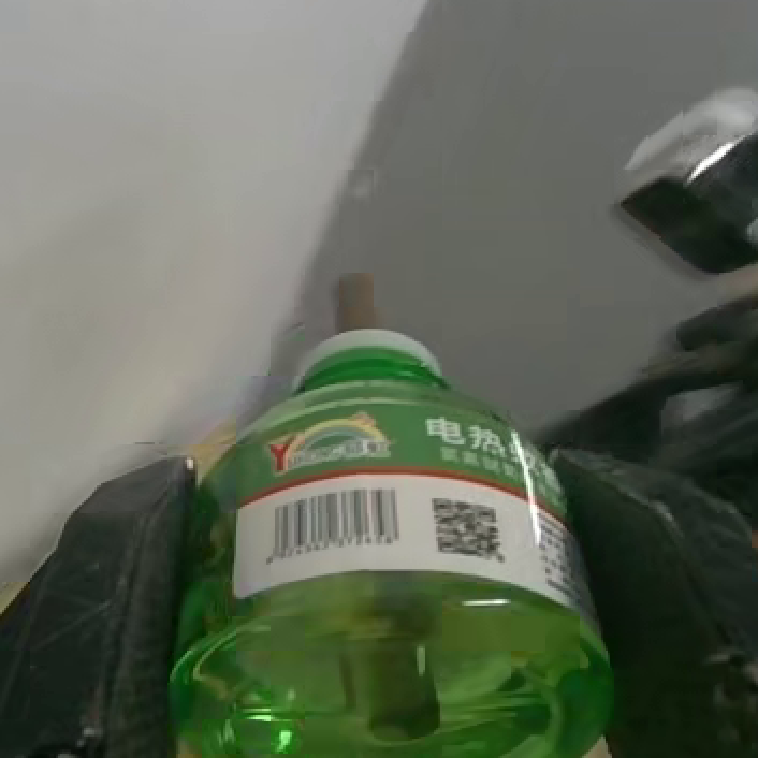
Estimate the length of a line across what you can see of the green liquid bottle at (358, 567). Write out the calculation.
Actual span ~ 3.6 cm
Endpoints: (206, 543), (594, 605)
Span in pixels = sqrt((594 - 206)**2 + (605 - 543)**2) = 393 px
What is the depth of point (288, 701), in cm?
8.0
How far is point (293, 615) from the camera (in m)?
0.072
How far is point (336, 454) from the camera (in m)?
0.078
